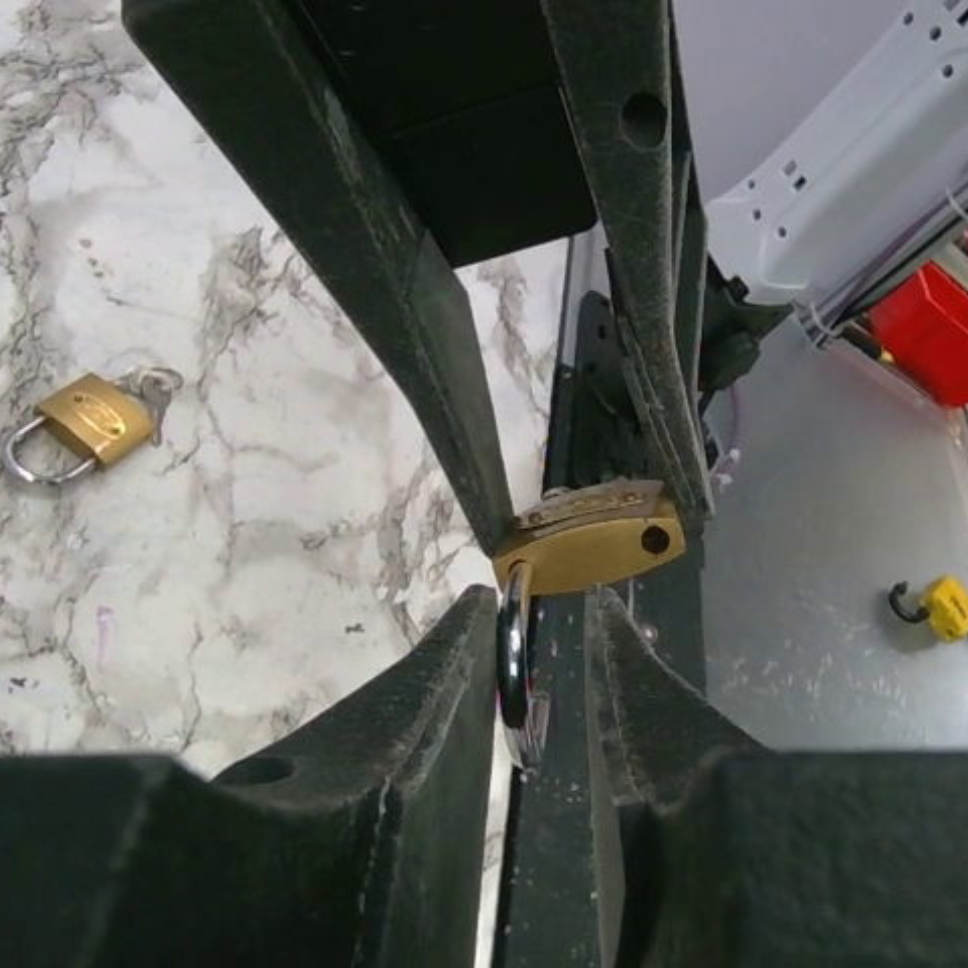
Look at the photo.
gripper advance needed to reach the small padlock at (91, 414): 18 centimeters
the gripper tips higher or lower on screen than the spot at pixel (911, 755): higher
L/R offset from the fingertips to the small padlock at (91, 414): left by 20 centimeters
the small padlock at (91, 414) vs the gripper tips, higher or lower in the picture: higher
